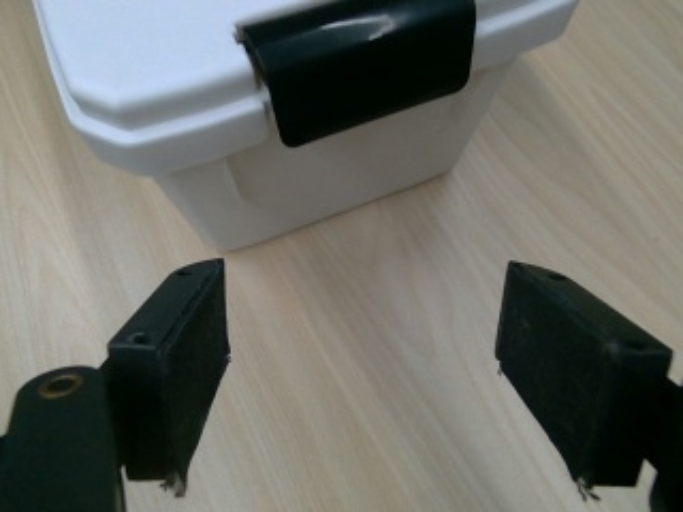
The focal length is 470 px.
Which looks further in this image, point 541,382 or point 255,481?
point 255,481

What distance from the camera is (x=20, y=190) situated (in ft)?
0.891

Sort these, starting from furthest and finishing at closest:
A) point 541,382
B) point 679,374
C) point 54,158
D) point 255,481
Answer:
point 54,158
point 679,374
point 255,481
point 541,382

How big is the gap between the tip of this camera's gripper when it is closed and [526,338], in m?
0.040

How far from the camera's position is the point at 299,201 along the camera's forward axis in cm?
23.1

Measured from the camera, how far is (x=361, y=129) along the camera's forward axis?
18.9cm

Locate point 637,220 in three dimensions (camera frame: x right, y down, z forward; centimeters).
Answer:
(17.5, -2.1, 28.3)

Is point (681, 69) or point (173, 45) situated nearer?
point (173, 45)

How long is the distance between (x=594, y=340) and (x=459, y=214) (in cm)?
21.2

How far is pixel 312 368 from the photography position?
24.5cm

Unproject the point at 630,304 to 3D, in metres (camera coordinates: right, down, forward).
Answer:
(0.161, 0.027, 0.266)

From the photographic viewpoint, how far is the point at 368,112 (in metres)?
0.150

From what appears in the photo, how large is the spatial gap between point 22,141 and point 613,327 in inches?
13.09

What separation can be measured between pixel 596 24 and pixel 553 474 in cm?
29.8

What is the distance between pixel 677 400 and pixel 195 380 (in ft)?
0.244

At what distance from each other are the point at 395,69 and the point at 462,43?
22 mm

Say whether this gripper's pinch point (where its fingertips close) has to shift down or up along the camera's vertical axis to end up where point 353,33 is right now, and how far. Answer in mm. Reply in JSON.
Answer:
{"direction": "up", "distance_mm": 72}

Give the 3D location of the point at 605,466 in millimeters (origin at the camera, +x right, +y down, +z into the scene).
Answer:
(41, 33, 74)

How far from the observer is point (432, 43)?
0.465 feet

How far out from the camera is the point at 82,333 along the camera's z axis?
0.804ft

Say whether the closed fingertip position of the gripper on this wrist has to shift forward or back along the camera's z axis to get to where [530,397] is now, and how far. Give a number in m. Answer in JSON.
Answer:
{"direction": "back", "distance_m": 0.021}

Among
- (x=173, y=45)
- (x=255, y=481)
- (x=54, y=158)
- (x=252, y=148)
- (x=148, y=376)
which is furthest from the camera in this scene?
(x=54, y=158)

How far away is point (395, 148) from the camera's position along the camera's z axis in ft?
0.725

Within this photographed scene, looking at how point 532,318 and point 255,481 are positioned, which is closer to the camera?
point 532,318

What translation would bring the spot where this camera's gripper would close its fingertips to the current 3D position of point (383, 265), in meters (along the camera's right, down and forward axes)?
(0.020, -0.001, 0.154)

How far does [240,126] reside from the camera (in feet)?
0.462

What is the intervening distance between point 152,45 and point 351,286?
6.44 inches
